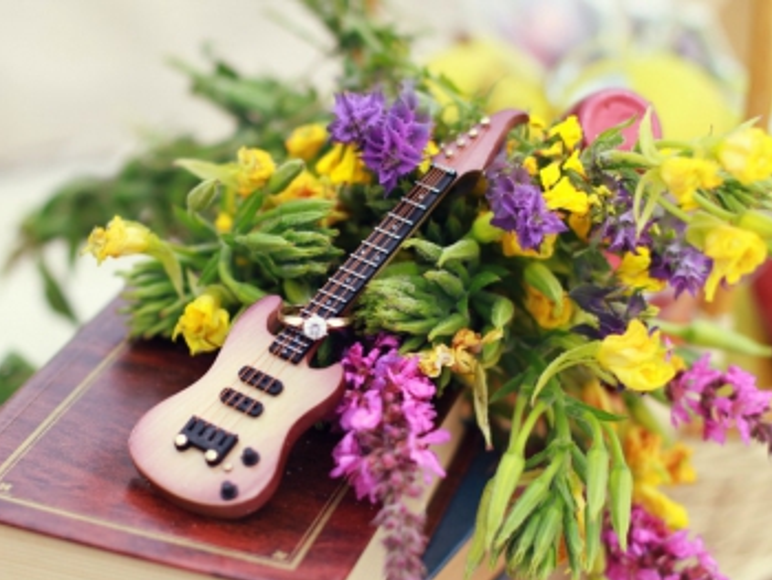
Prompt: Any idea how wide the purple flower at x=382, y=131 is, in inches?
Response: It's about 1.3 inches across.

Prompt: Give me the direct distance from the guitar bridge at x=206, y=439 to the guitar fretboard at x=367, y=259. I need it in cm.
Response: Somewhere around 7.8 centimetres.

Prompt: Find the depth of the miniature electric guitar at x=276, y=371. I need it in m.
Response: I'd estimate 0.485 metres.

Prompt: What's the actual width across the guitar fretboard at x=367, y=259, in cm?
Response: It's about 1.0 centimetres across.

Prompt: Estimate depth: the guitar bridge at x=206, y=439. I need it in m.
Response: Its depth is about 0.472 metres.

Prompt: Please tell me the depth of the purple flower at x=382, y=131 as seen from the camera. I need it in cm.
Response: The purple flower at x=382, y=131 sits about 50.5 centimetres away.

